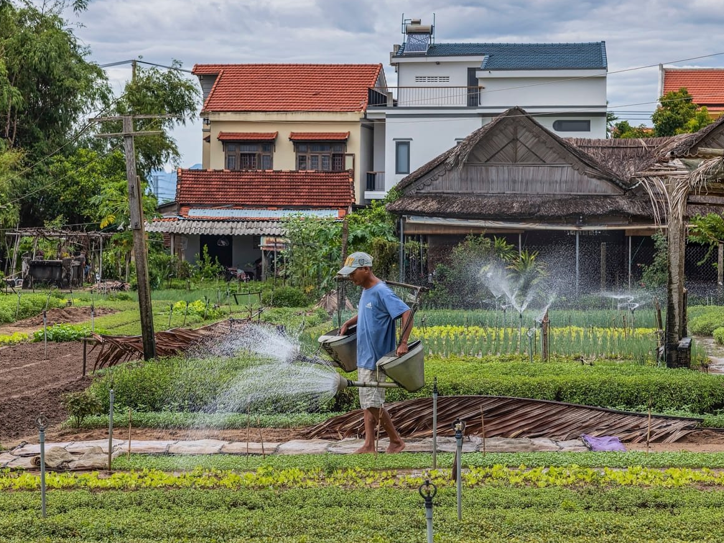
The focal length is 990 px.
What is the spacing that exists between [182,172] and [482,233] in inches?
594

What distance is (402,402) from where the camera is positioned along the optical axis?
35.7 ft

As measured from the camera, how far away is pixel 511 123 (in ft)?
92.1

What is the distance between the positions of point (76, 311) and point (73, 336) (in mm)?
5223

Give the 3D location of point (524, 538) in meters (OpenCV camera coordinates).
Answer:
(1.04, 1.72, 6.45)

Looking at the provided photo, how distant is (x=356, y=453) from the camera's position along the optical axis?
366 inches

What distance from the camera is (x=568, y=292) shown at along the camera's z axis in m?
24.6

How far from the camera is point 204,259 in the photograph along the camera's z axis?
34296 mm

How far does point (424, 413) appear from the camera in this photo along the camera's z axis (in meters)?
10.7

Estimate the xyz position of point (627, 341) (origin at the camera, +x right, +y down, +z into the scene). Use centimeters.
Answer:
(413, 109, 1563)

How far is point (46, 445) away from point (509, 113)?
20166 millimetres

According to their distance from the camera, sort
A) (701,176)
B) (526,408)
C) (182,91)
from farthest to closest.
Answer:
(182,91)
(701,176)
(526,408)

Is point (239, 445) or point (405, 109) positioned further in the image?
point (405, 109)

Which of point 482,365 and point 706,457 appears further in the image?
point 482,365

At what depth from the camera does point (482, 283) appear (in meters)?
23.7

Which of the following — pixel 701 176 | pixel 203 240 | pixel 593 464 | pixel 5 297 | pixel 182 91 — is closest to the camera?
pixel 593 464

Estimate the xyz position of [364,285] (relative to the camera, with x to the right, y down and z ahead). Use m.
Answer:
(0.03, 0.13, 9.52)

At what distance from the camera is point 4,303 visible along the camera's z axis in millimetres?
22858

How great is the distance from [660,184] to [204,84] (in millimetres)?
34713

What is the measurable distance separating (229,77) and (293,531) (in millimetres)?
40582

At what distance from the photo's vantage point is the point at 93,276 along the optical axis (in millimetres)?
34289

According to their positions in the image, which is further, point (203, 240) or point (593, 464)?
point (203, 240)

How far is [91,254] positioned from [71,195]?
5.40m
